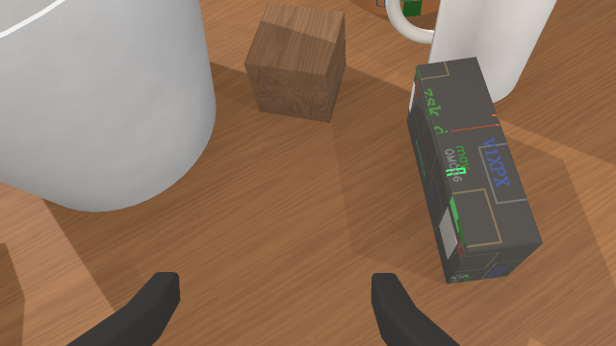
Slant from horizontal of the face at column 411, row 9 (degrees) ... 80 degrees
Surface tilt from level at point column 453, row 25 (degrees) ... 90 degrees
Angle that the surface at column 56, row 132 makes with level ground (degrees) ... 81 degrees
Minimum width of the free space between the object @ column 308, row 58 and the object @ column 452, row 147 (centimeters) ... 5.3 centimetres
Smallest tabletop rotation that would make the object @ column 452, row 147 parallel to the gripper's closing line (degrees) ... 84 degrees
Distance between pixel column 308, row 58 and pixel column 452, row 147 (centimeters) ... 10.9 centimetres
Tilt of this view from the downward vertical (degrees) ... 28 degrees
